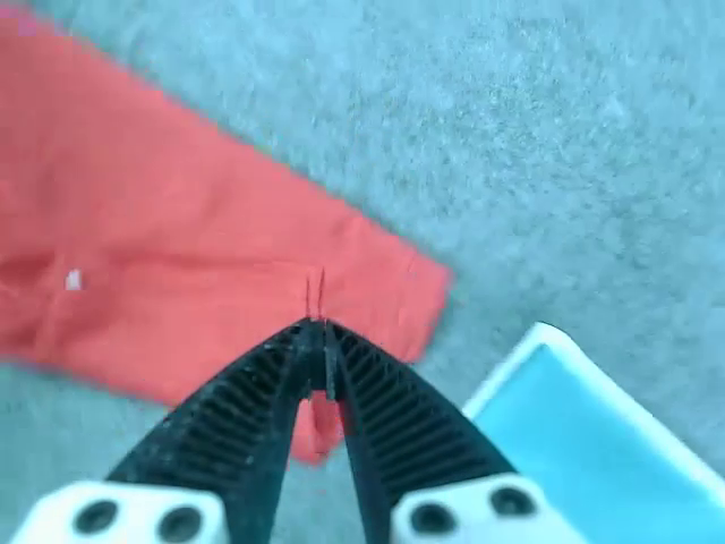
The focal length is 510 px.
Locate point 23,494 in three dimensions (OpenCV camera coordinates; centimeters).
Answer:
(-16.2, 11.2, 25.0)

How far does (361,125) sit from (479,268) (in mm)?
98

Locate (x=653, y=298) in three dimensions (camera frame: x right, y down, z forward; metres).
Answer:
(0.170, 0.019, 0.296)

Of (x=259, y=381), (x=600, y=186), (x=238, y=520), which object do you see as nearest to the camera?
(x=238, y=520)

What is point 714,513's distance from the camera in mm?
291

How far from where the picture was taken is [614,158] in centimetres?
28.5

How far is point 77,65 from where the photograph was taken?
239 mm

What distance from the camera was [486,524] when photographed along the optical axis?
72 millimetres

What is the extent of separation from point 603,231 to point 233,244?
201mm

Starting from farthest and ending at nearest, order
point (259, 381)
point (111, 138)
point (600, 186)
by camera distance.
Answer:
point (600, 186) → point (111, 138) → point (259, 381)

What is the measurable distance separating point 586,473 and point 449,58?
0.230 metres

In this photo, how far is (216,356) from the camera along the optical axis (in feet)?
0.836

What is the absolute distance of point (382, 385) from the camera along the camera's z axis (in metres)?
0.108

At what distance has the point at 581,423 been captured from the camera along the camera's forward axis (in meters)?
0.274

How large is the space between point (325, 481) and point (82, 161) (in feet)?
0.656

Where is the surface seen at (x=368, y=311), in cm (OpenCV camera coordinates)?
(0.7, 2.4, 26.8)

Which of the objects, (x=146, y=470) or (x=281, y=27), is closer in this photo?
(x=146, y=470)

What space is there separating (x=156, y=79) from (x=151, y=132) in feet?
0.081

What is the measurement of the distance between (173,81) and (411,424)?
0.701ft

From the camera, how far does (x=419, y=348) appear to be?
275mm

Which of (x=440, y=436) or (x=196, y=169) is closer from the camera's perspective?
(x=440, y=436)

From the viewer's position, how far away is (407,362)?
0.901 feet

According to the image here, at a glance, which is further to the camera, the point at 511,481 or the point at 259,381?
the point at 259,381
